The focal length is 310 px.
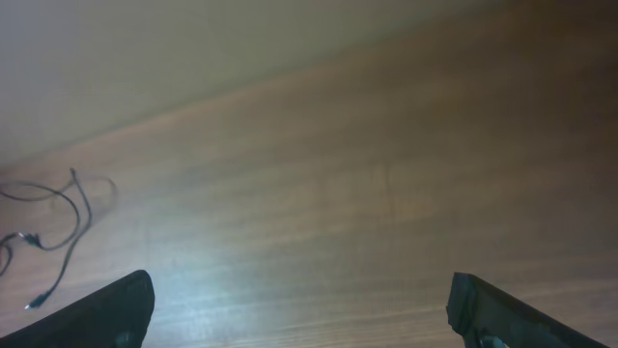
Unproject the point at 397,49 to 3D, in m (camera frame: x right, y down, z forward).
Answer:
(0.182, -0.246, 0.621)

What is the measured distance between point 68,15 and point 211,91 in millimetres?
281

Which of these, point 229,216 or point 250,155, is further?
point 250,155

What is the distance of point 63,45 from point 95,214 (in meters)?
0.334

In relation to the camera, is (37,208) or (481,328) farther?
(37,208)

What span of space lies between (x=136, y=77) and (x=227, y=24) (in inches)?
9.49

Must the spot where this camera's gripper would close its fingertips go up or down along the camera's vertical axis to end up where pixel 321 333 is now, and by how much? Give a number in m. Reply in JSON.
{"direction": "down", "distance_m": 0.176}

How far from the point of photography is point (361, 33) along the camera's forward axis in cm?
63.5

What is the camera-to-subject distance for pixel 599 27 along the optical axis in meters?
0.510

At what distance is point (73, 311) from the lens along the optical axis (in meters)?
0.065

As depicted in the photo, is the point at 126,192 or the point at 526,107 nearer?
the point at 526,107

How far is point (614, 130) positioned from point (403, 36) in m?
0.377

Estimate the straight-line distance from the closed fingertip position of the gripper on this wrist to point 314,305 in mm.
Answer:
368

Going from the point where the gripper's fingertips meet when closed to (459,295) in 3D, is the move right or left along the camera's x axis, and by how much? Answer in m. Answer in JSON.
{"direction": "right", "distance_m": 0.045}

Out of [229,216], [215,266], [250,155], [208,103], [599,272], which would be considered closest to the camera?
[599,272]

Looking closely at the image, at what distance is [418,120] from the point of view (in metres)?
0.527

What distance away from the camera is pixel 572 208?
15.56 inches

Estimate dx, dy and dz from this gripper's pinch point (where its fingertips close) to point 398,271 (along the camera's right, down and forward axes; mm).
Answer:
(125, 97, 326)

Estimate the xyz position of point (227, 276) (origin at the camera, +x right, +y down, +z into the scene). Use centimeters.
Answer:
(-12.3, 16.3, 49.1)

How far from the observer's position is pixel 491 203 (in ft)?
1.402

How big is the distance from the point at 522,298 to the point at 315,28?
1.818ft

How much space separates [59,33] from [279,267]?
0.583 metres

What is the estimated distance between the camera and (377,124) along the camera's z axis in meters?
0.548

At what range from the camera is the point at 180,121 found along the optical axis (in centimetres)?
71.4

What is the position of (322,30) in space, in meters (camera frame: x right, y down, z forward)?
(0.032, -0.285, 0.622)

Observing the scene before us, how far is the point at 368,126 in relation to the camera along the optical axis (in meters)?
0.552

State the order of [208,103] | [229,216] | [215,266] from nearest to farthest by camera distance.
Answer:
1. [215,266]
2. [229,216]
3. [208,103]
